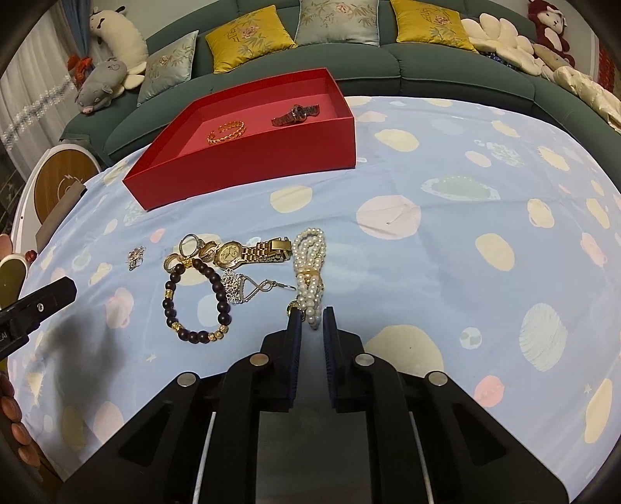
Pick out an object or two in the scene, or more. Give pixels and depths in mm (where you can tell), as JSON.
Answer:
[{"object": "dark watch", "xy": [295, 113], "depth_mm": 264}, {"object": "gold watch", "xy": [248, 252], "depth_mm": 161}, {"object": "pearl bracelet", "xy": [309, 264]}, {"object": "red tray", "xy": [248, 163], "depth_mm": 191}, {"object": "gold bangle", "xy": [227, 132]}, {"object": "dark bead bracelet", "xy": [196, 299]}]

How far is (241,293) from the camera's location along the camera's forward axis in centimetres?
14.6

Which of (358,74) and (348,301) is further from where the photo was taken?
(358,74)

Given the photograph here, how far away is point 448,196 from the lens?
163 millimetres

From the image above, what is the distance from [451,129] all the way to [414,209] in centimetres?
16.3

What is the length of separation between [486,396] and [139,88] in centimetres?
176.2

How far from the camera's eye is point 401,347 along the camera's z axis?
110 mm

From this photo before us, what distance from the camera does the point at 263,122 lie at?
11.61 inches

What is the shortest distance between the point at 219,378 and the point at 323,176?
0.173 meters

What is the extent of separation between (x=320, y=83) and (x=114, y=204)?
36.9 centimetres

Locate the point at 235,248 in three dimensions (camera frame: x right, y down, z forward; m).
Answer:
(-0.053, -0.002, 0.164)

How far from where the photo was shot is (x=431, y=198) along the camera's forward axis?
165 millimetres

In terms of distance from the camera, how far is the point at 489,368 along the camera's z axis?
0.090 metres

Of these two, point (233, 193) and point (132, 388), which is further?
point (233, 193)

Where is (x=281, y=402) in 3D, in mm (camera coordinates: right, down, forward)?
(-9, 46, 62)

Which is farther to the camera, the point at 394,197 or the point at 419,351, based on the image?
the point at 394,197

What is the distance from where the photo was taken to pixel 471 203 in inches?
6.13

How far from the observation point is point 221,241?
0.570 ft
